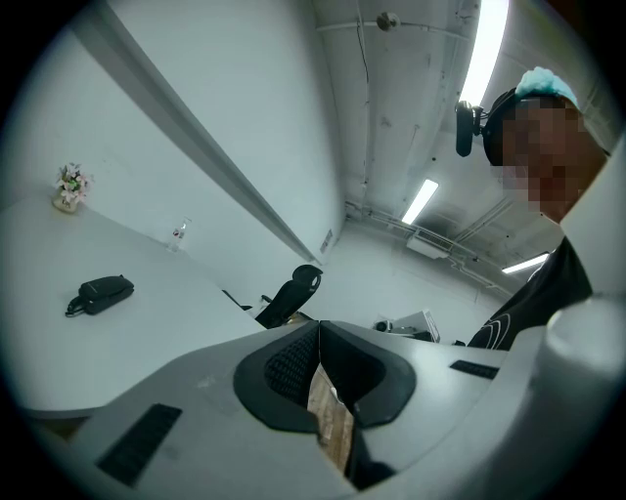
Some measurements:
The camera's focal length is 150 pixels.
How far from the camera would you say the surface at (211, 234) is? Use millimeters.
1085 millimeters.
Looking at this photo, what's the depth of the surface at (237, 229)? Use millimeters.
1307 millimeters.
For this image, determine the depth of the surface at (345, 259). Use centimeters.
382.4 centimeters.
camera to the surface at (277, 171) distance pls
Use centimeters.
124.7 centimeters.
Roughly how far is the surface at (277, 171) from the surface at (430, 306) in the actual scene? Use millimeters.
4216 millimeters.
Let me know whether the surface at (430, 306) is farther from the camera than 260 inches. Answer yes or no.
No.
